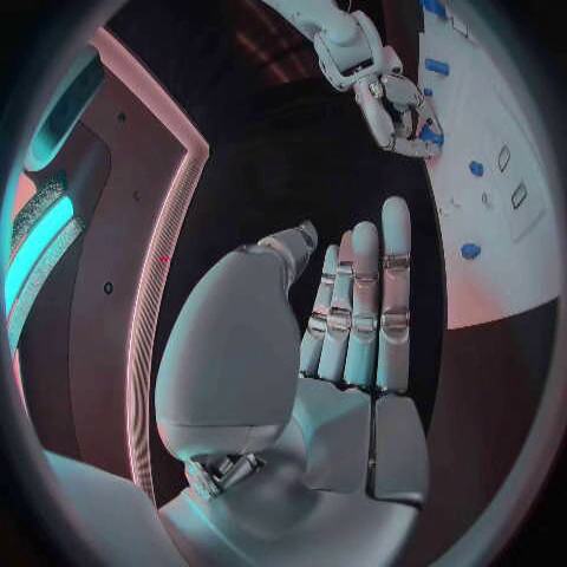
Could you check which is nearer to the camera, pixel column 177, row 151 or pixel column 203, row 260? -> pixel column 203, row 260
Could you check which is nearer to the camera, pixel column 248, row 175 or pixel column 214, row 170? -> pixel column 248, row 175
How far does the camera sit from pixel column 266, row 117? (in m) -> 1.067
Report the depth value at pixel column 161, row 339. (in m) -> 0.981
